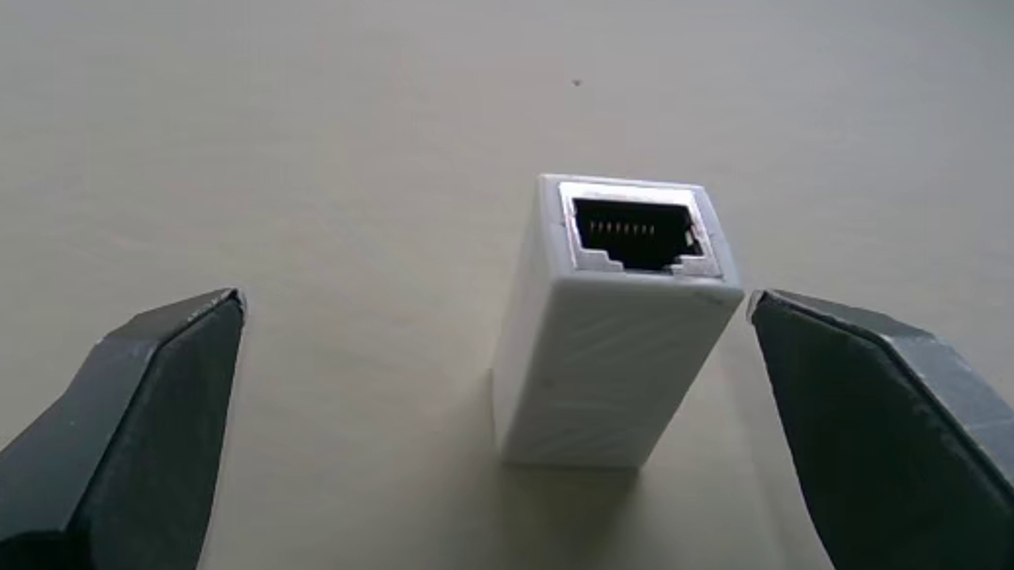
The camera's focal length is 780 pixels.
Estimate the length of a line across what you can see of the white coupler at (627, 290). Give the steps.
True size ≈ 4.1 cm
Endpoints: (583, 466), (655, 183)
Apparent size = √((655 - 583)² + (466 - 183)²) = 292 px
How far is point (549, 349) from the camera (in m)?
0.09
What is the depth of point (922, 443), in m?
0.07
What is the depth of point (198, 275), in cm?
12.4
